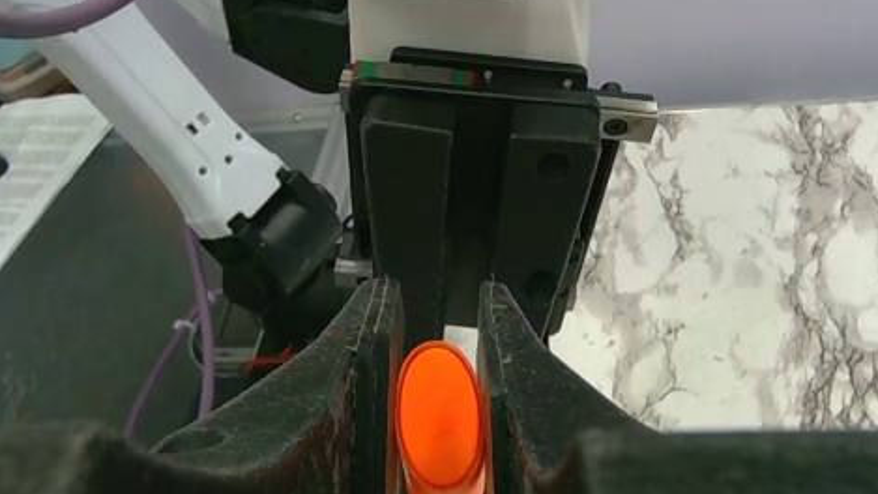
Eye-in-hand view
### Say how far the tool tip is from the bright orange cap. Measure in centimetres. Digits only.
3.4

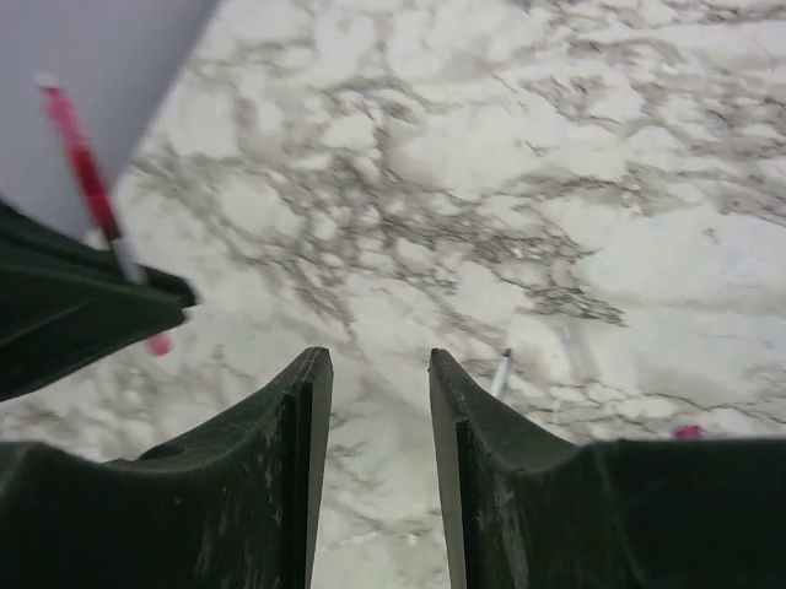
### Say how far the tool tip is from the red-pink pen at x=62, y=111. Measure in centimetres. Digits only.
14.2

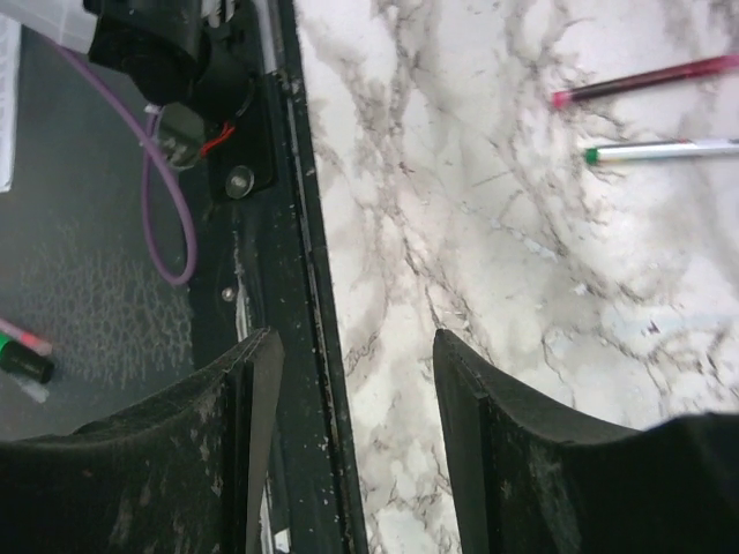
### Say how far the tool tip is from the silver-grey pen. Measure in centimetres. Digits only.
26.0

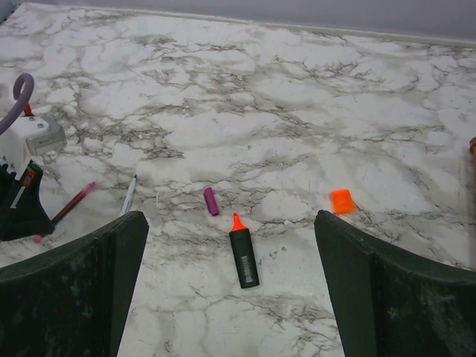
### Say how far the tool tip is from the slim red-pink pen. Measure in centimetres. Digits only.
38.1

